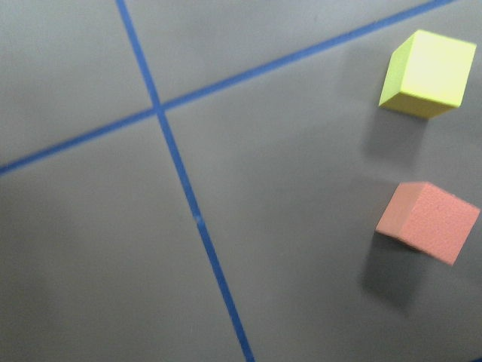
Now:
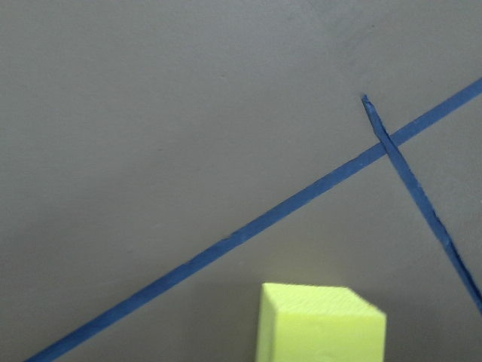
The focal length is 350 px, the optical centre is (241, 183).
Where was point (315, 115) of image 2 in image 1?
out of view
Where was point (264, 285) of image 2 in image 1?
[395, 51]
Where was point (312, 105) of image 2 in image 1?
out of view
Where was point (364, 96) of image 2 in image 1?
out of view
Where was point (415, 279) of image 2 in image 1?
out of view
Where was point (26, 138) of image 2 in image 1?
out of view
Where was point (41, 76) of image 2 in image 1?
out of view
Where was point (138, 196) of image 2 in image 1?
out of view
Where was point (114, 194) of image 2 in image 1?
out of view
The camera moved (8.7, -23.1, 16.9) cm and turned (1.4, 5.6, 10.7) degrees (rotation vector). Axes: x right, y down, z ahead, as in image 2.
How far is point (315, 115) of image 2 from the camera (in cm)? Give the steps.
Match in image 1: out of view, so can't triangulate
Depth by eye ≈ 24.9 cm
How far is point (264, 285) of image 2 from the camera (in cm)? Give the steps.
Match in image 1: (395, 51)
Lens distortion: small
Without the rotation = (395, 51) rotated by (-1.4, -5.6, -10.7) degrees = (330, 43)
Parallax in y = 43 − 285 = -242 px
Pixels from centre = 43 − 183 = -140 px
Depth = (focal length × move down − pixels from centre × move ahead) / parallax = (350 × (-23.1) − (-140) × 16.9) / (-242) = (-8085 − (-2366)) / (-242) = -5719 / (-242) = 23.6 cm
